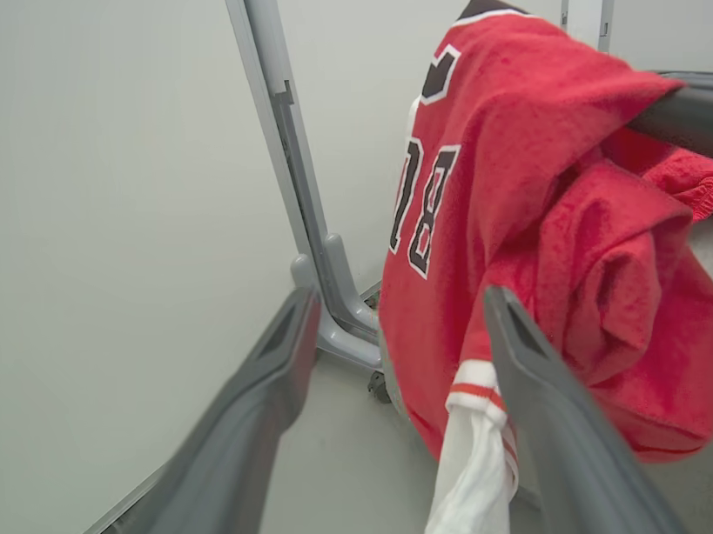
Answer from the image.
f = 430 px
Camera-to-spot at pixel (708,170) range? I need it in inches. Round it. Tell me briefly. -> 12 inches, roughly.
Along the viewing direction, how far away is the spot at pixel (303,109)? I need it in inches. Round it. Tell me briefly. -> Looks like 26 inches.
From where this photo was taken, how far away is the spot at pixel (623,267)? I need it in inches. Round it. Tell me briefly. -> It's roughly 5 inches from the lens.
Distance of the spot at pixel (439,208) from the lens? I need it in inches. Round it. Tell me briefly. -> 6 inches.
Let me know the depth of the spot at pixel (164,259). I need it in inches. Round it. Tell me briefly. -> 22 inches from the camera.
please estimate depth for the spot at pixel (366,476)
I need it in inches. Round it. Tell me briefly. -> 25 inches, roughly.
Would you say the spot at pixel (365,430) sits under 10 inches away from the camera? -> No
